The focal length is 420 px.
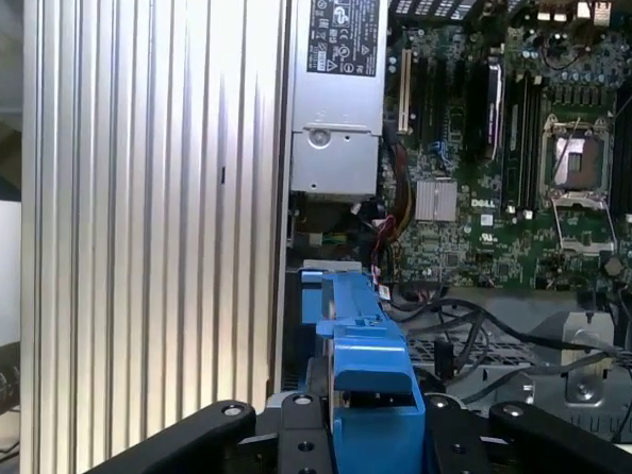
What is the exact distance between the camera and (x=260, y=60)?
0.494 m

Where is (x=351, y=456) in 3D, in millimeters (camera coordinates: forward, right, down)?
(100, 9, 53)

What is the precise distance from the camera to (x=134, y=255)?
49.3 centimetres

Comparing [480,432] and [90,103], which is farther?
[90,103]

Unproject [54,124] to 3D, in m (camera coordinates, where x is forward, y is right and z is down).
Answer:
(0.497, -0.306, -0.132)

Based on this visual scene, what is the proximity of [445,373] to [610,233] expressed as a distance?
0.338 m

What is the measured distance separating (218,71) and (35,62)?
21.3 cm

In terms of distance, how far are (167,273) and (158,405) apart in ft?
0.515

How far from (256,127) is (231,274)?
0.175 metres

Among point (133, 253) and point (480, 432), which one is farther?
point (133, 253)

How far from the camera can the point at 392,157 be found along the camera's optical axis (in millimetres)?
402

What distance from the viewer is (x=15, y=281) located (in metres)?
0.551

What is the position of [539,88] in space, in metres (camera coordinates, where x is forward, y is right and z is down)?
(0.463, 0.249, -0.165)

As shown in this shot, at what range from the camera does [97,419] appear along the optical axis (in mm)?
491

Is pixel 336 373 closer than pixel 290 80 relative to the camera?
Yes

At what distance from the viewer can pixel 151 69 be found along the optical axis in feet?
1.618

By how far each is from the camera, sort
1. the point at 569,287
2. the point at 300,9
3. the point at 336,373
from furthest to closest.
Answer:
the point at 569,287
the point at 300,9
the point at 336,373

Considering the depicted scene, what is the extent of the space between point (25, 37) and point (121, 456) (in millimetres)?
584

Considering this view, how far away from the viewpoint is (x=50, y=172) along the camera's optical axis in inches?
19.59

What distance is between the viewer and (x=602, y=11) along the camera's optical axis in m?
0.436

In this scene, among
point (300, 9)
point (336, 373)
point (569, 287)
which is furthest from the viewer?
point (569, 287)

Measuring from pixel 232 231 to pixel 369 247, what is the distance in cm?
17.1

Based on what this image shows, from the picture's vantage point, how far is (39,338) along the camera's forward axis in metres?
0.496
